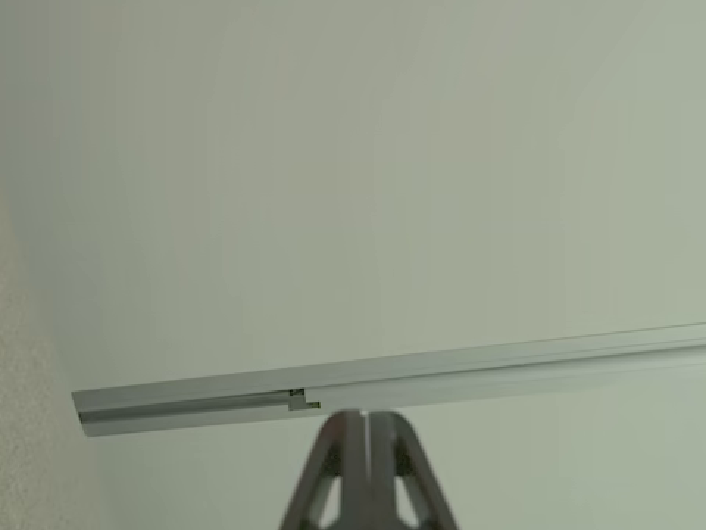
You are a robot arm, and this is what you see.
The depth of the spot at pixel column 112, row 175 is 66.2 centimeters.
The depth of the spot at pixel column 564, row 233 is 72.2 centimeters.
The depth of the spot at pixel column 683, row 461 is 85.2 centimeters.
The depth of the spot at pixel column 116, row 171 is 66.1 centimeters.
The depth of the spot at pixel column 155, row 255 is 69.4 centimeters.
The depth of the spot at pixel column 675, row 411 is 82.3 centimeters.
